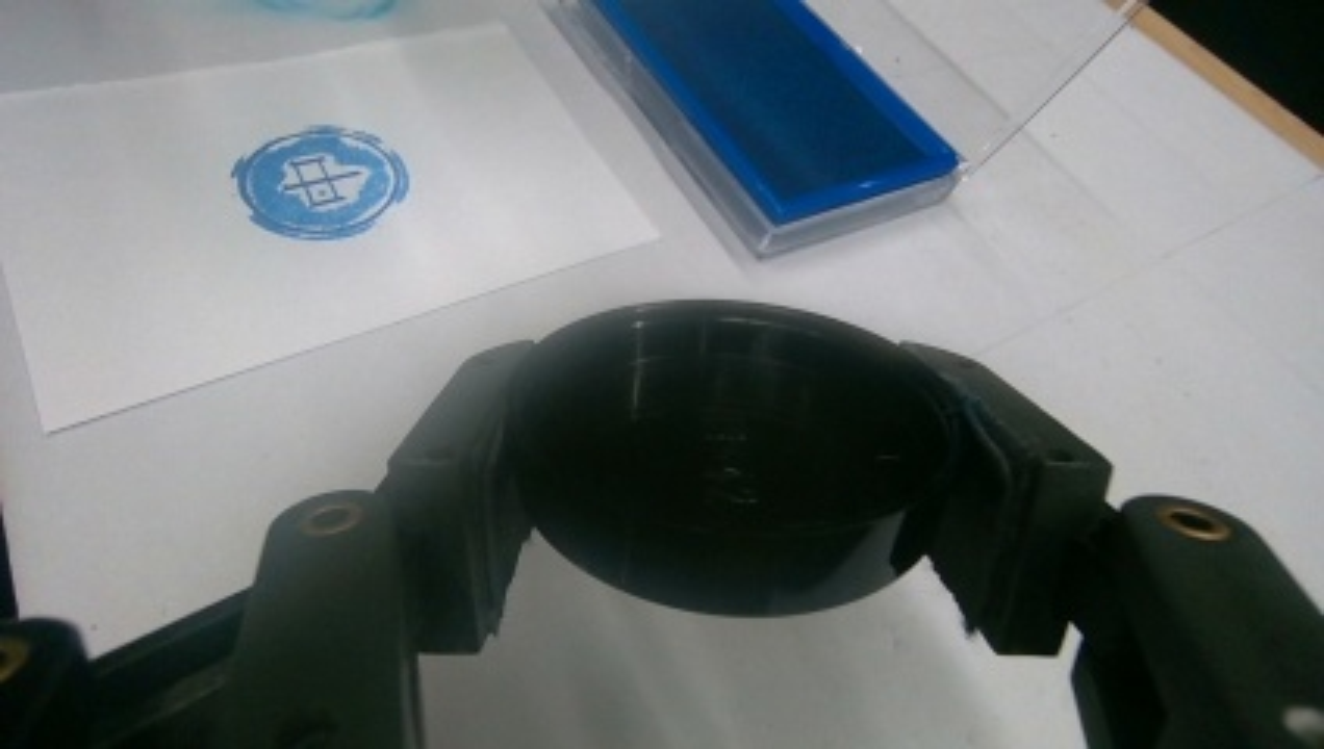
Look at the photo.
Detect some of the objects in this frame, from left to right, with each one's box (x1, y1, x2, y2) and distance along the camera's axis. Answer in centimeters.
1. white paper sheet: [0, 25, 656, 431], 15.8 cm
2. blue ink pad: [581, 0, 959, 228], 22.4 cm

